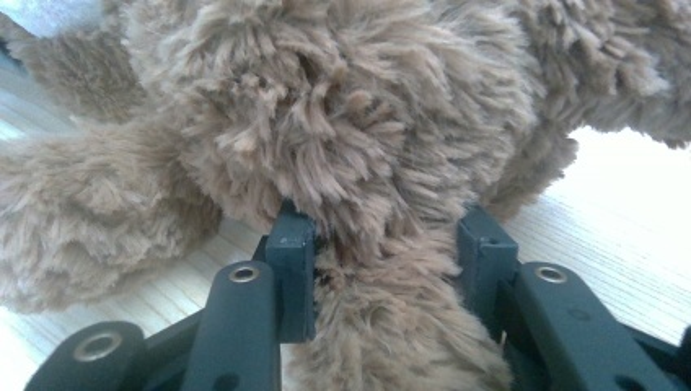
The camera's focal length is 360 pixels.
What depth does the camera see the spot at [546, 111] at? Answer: It's about 0.082 m away.
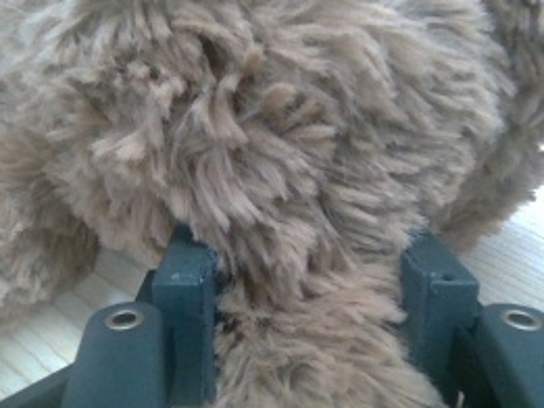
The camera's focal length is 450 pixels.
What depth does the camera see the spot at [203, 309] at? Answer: It's about 0.073 m away.
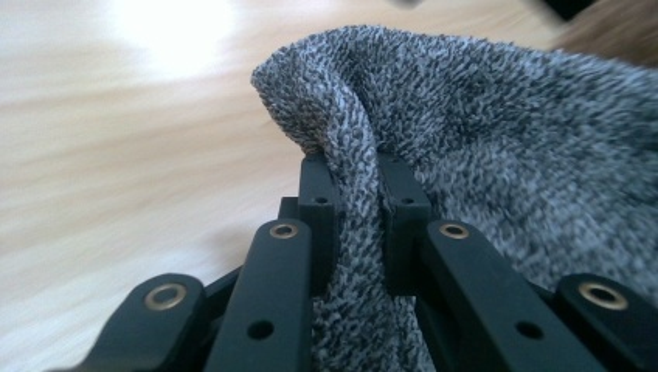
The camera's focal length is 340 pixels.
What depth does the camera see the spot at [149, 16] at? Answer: It's about 0.232 m away.
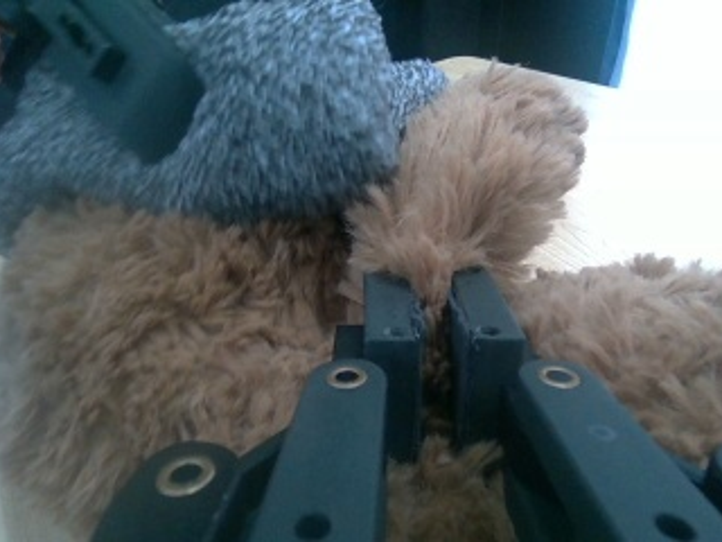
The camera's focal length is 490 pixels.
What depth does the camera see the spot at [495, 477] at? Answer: It's about 0.077 m away.
